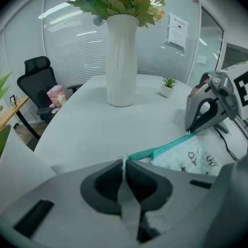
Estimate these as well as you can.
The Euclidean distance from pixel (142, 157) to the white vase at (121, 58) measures 0.209 m.
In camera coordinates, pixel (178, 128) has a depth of 0.157 m.
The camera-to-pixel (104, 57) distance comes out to 0.710 m.
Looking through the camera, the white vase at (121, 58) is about 0.131 m away.
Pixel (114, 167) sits 0.086 m from the camera.
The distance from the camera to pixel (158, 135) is 0.145 m.
